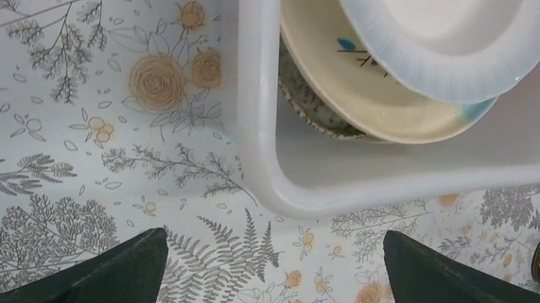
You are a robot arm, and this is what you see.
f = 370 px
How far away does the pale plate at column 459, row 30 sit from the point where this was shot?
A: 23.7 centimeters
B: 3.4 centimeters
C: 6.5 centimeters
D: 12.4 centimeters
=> A
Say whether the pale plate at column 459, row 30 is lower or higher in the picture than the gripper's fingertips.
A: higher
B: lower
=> A
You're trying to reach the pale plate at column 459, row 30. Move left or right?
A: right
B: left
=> A
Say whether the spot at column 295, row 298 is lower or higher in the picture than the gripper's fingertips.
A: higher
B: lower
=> B
